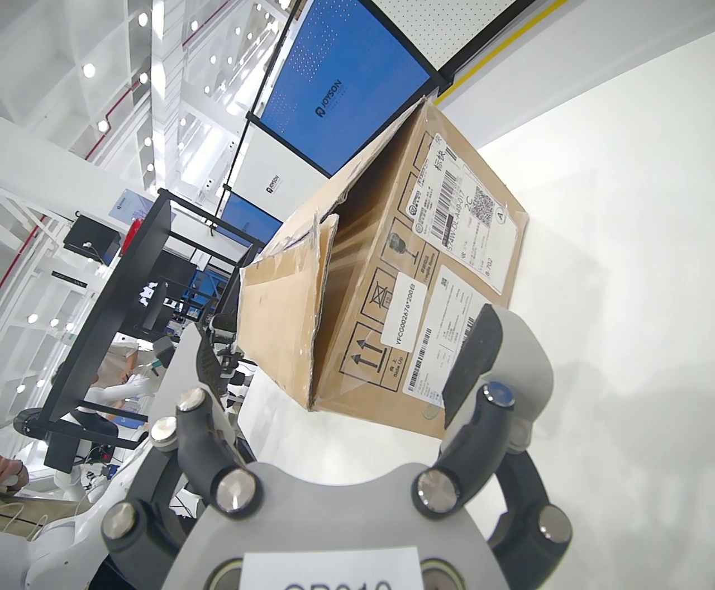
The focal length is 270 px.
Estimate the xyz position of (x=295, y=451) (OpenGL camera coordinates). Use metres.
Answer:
(-0.090, -0.257, -0.461)

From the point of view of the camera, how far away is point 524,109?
117.2 centimetres

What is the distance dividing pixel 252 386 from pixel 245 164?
2979mm

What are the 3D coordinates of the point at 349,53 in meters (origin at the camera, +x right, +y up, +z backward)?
(0.012, 1.819, -1.869)

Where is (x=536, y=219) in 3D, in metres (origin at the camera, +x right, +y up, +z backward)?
(0.192, 0.081, -0.266)

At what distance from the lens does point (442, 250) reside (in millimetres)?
210

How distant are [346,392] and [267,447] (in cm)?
48.8

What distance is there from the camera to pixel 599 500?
0.153 metres

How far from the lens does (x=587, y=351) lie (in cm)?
19.1

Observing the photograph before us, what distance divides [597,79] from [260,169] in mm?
2982

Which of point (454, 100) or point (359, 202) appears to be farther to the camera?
point (454, 100)

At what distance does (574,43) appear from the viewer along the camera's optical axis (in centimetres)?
104.7

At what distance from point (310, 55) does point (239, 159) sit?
141.1 centimetres

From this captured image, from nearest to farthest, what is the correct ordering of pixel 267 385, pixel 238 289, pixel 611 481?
pixel 611 481 → pixel 267 385 → pixel 238 289

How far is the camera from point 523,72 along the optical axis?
1.270 meters

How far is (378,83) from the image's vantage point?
79.80 inches

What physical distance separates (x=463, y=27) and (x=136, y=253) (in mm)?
2250

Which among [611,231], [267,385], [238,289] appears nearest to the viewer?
[611,231]

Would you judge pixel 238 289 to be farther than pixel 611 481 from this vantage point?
Yes

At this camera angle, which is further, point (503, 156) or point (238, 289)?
point (238, 289)

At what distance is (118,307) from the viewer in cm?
88.1

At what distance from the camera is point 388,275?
18.4cm

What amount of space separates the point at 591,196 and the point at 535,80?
1513 millimetres
